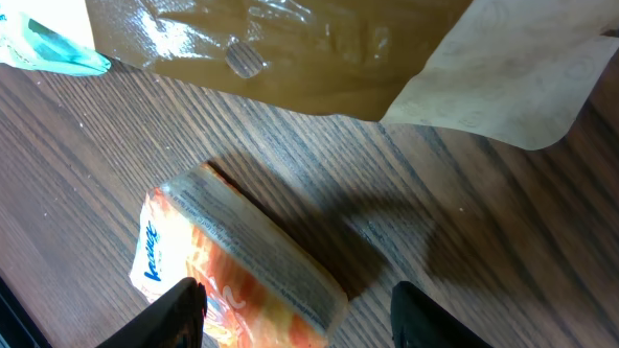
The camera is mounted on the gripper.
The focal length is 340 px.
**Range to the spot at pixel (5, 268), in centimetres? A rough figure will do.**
Around 26 cm

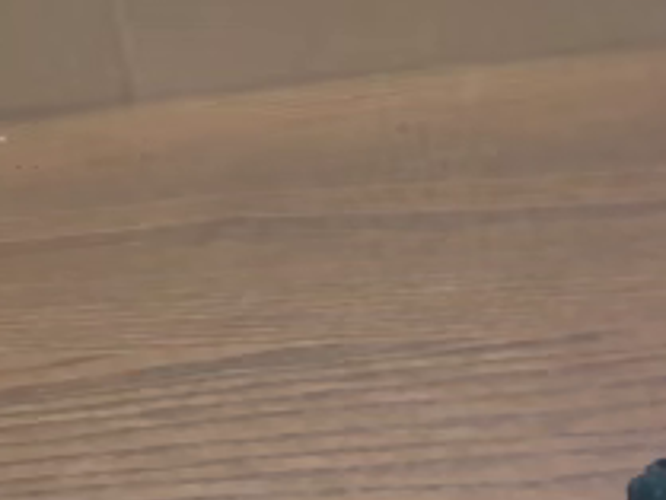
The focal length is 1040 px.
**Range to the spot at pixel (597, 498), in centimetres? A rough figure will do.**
Around 34 cm

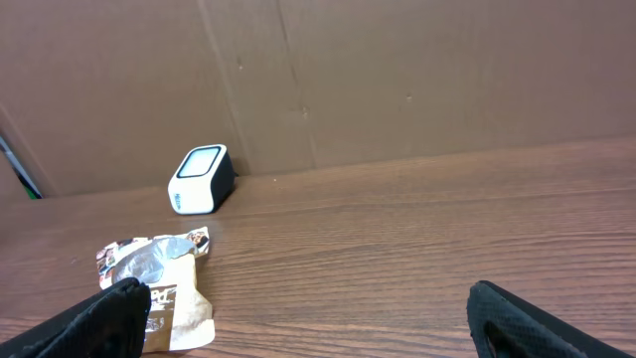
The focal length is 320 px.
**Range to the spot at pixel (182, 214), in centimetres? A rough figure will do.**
Around 59 cm

